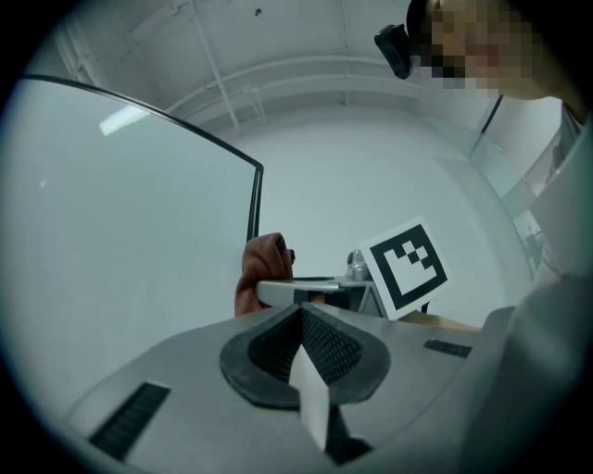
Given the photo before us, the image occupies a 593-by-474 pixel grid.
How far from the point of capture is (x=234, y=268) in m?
0.18

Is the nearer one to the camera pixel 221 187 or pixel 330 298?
pixel 330 298

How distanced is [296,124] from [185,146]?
1.31 metres

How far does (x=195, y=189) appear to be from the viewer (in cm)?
17.0

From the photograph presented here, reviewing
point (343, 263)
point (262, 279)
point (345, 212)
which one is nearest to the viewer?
point (262, 279)

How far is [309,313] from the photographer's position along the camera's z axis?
0.290 feet

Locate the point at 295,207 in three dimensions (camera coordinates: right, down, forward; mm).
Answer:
(-12, -141, 675)

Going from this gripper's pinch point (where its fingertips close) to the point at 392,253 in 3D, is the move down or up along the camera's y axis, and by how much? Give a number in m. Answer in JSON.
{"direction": "up", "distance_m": 0.040}

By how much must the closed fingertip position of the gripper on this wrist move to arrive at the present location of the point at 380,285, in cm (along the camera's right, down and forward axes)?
(5.4, -1.7, -1.7)

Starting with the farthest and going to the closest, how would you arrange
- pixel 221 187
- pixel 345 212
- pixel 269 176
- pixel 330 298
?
pixel 269 176 → pixel 345 212 → pixel 221 187 → pixel 330 298

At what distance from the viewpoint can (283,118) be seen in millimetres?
1203

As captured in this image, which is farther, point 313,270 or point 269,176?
point 269,176

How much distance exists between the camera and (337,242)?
56.3 cm

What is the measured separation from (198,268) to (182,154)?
18.3cm

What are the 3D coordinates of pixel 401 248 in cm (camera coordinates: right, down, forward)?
(8.3, 1.0, 9.7)

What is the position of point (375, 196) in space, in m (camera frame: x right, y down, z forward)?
(0.393, -0.201, 0.636)

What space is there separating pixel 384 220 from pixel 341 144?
663 mm

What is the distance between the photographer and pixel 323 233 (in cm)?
58.9

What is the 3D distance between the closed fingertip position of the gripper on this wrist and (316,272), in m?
0.43

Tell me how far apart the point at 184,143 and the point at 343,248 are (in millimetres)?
569

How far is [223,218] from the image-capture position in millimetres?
191

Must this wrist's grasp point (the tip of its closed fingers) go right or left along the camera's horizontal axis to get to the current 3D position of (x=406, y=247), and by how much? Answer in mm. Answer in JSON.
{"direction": "right", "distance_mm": 79}

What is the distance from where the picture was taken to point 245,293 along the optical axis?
0.473 ft

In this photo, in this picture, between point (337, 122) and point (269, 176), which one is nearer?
point (269, 176)

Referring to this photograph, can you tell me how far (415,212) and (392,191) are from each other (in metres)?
0.16

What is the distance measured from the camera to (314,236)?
59.1cm

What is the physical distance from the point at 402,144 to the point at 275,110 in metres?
1.44
